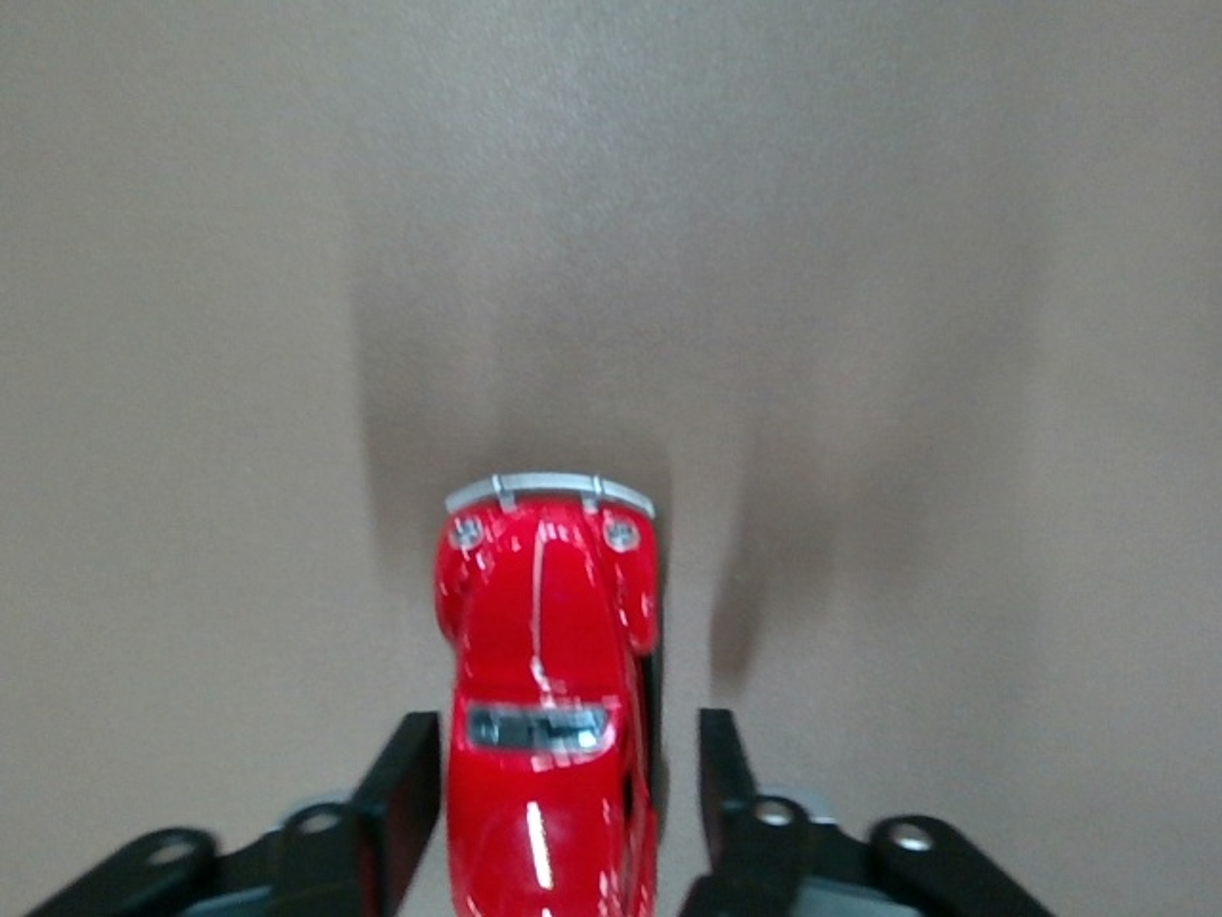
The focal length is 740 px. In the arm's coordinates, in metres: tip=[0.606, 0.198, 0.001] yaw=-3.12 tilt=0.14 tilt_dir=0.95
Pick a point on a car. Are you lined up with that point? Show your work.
Car: at (545, 574)
Going straight down, the gripper lands at: (570, 746)
Error right in the picture ≈ 0.000 m
Error up in the picture ≈ 0.047 m
Picture right, in the arm's axes = (cos(yaw), sin(yaw)) = (cos(-3.12), sin(-3.12)) = (-1.000, -0.022)
Picture up, in the arm's axes = (-sin(yaw), cos(yaw)) = (0.022, -1.000)
Move = error right × picture right + error up × picture up = 0.000 × (-1.000, -0.022) + 0.047 × (0.022, -1.000) = (0.001, -0.047) m
Target = tip + move = (0.606, 0.198) + (0.001, -0.047) = (0.607, 0.151) m
Distance to move = √(0.001² + (-0.047)²) = 0.047 m
Lined up (within 0.02 m)? 0.047 ≥ 0.02, so no
